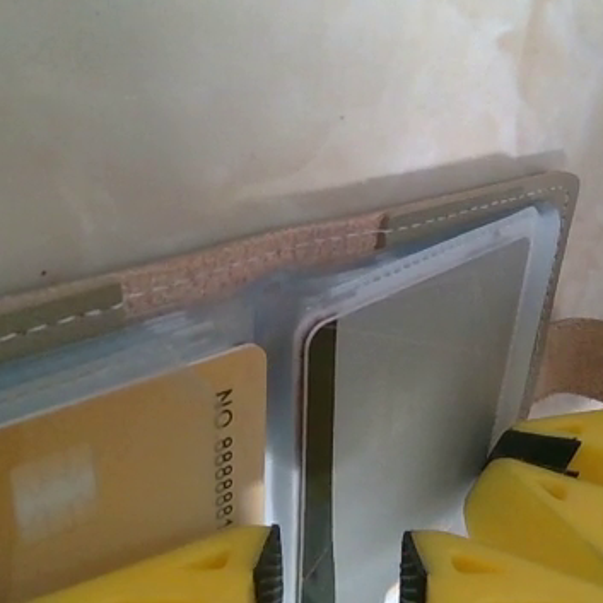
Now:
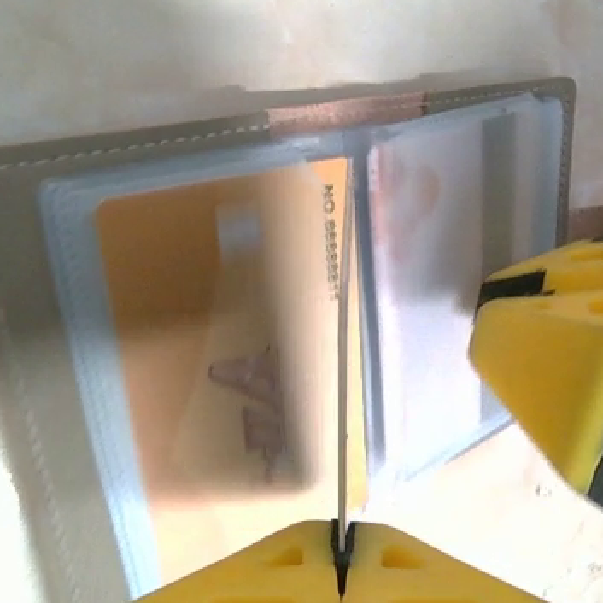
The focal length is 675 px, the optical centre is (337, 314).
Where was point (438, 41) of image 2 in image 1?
[321, 89]
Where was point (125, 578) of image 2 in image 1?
out of view
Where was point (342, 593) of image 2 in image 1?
on the gripper
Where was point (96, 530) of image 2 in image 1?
out of view
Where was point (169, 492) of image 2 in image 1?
out of view
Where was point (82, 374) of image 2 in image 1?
out of view
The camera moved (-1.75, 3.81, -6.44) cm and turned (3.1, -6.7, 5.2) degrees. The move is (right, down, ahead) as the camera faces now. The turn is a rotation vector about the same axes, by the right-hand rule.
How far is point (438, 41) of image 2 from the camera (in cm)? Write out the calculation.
Match in image 1: (321, 89)
Lens distortion: small
With the camera's turn undone = (321, 89) rotated by (-3.1, 6.7, -5.2) degrees = (381, 127)
Disparity in y = 127 - 41 = 86 px
Pixels from centre = 127 - 314 = -187 px
Depth = (focal length × move down - pixels from centre × move ahead) / disparity = (675 × 3.81 - (-187) × (-6.44)) / 86 = (2571.75 - 1204.28) / 86 = 1367.47 / 86 = 15.9 cm
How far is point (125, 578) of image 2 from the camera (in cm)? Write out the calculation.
Match in image 1: out of view, so can't triangulate
Depth by eye ≈ 13.3 cm
